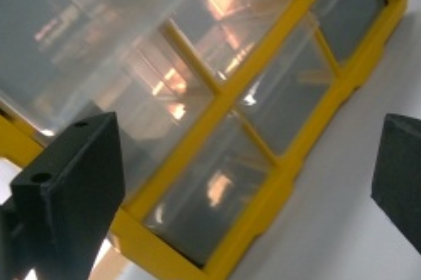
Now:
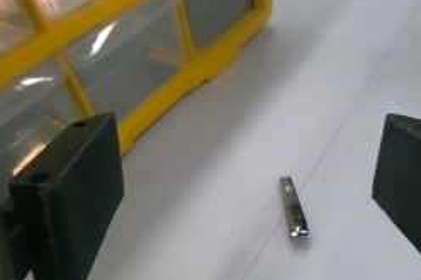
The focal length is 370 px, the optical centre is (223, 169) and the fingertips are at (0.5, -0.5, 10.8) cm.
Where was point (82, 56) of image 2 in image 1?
[250, 103]
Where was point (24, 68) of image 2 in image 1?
[212, 126]
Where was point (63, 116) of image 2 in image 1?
[243, 154]
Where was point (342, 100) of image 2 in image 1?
out of view
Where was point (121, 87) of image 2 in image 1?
[280, 116]
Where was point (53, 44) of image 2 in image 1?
[228, 102]
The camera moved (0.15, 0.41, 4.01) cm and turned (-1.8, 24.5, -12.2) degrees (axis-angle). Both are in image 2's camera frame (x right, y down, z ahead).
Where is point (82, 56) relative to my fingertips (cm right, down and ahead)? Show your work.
Match in image 1: (250, 103)
Lens distortion: small
With the camera's turn undone = (250, 103) rotated by (1.8, -24.5, 12.2) degrees = (103, 77)
Disparity in x = 103 - 82 = 21 px
Pixels from centre = 103 - 223 = -120 px
Depth = (focal length * move right - pixels from centre * move ahead) / disparity = (370 * 0.15 - (-120) * 4.01) / 21 = (55.5 - (-481.2)) / 21 = 536.7 / 21 = 25.6 cm
Right of the camera = (x - centre x) * depth / focal length = (82 - 223) * 25.6 / 370 = -9.8 cm
Down from the camera = (y - centre y) * depth / focal length = (56 - 169) * 25.6 / 370 = -7.8 cm
Offset = (right, down, depth) - fingertips = (-9.8, -7.8, 25.6) - (0.5, -0.5, 10.8) = (-10.3, -7.3, 14.8) cm
Is that point where the fingertips would close? no
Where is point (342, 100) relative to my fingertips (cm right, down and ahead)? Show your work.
Match in image 1: out of view, so can't triangulate
Depth by eye ≈ 33.2 cm
Right of the camera = (x - centre x) * depth / focal length = (342 - 223) * 33.2 / 370 = 10.7 cm
Down from the camera = (y - centre y) * depth / focal length = (100 - 169) * 33.2 / 370 = -6.2 cm
Offset = (right, down, depth) - fingertips = (10.7, -6.2, 33.2) - (0.5, -0.5, 10.8) = (10.2, -5.7, 22.4) cm
Is that point where the fingertips would close? no
